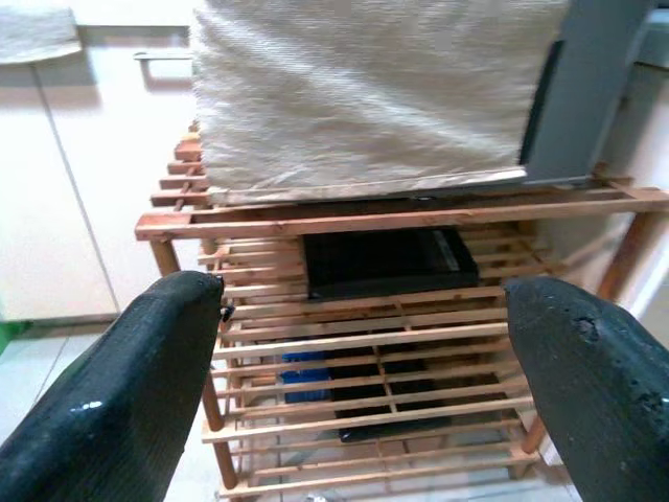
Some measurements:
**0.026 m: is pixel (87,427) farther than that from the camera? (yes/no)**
yes

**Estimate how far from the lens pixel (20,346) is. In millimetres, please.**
1049 mm

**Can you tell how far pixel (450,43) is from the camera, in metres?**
0.357 m

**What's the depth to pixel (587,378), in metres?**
0.070 m

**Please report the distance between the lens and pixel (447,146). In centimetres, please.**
41.0 cm

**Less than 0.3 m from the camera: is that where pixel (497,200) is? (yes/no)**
no

